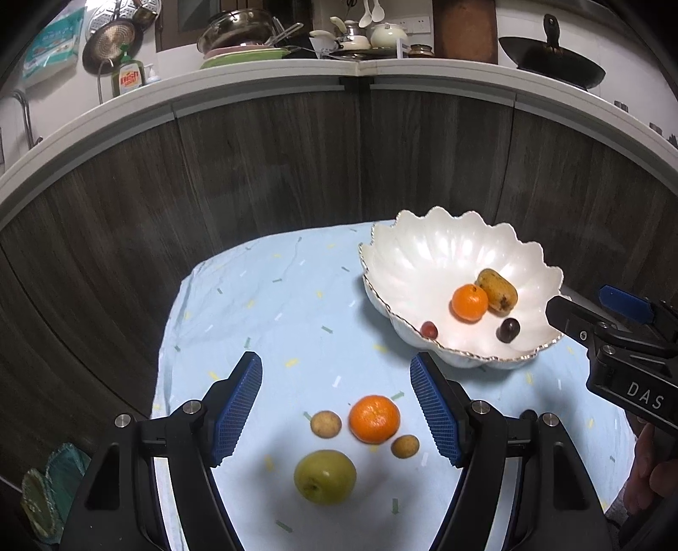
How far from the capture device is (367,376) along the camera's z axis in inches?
10.26

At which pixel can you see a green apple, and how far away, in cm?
[324, 476], 15.1 cm

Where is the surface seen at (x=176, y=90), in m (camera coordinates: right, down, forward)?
(-0.250, -0.310, 0.261)

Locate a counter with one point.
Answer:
(254, 81)

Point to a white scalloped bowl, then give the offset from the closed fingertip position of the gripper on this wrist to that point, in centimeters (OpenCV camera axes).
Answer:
(424, 254), offset (13.7, -8.5, 25.5)

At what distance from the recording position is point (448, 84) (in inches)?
14.32

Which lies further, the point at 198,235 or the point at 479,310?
the point at 198,235

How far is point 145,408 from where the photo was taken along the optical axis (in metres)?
0.496

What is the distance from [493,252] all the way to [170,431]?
0.436 meters

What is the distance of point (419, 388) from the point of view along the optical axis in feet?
0.335

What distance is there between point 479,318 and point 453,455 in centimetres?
27.3

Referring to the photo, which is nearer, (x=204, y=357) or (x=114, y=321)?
(x=204, y=357)

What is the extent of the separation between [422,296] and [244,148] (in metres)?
0.413

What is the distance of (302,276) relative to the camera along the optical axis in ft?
1.255

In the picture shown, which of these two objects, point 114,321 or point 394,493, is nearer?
point 394,493

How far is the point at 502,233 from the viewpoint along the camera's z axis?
34.9 centimetres

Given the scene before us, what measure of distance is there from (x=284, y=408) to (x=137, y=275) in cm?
38.0

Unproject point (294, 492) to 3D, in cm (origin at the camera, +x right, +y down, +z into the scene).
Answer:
(-3.6, 17.6, 17.1)

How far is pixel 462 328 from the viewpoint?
28.6 cm

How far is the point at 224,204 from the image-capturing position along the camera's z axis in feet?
1.500

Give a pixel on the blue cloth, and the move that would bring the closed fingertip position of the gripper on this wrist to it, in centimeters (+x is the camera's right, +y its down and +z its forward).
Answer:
[263, 305], offset (-9.8, -1.0, 21.1)
